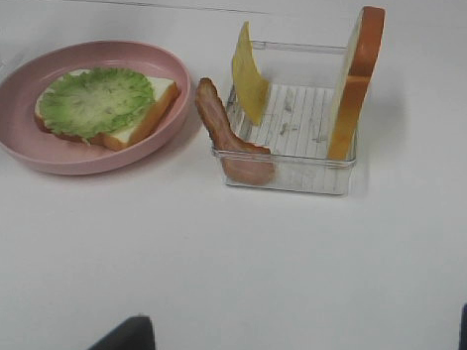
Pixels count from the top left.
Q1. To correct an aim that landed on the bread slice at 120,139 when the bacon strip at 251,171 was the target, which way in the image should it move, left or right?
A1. right

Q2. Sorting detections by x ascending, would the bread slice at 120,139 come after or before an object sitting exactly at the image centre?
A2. before

